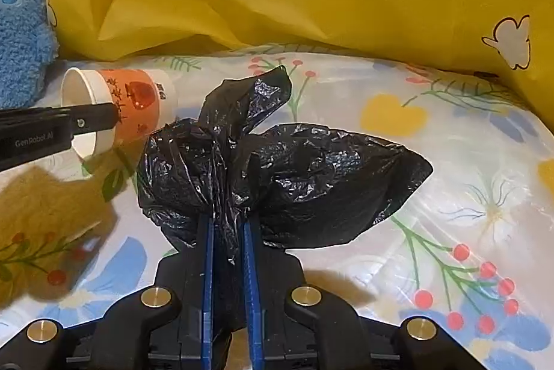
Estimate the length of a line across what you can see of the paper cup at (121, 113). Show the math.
Physical span: about 5.8 cm
Endpoints: (112, 69), (128, 142)
Apparent span = sqrt((128 - 112)^2 + (142 - 69)^2) = 75 px
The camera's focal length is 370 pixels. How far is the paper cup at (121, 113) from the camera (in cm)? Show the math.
Distance = focal length * physical span / apparent span = 370 * 5.8 / 75 = 28.6 cm
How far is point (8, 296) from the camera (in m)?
0.199
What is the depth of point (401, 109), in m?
0.319
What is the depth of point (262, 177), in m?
0.115
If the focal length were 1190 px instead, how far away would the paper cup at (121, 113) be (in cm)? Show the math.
Distance = focal length * physical span / apparent span = 1190 * 5.8 / 75 = 92.0 cm
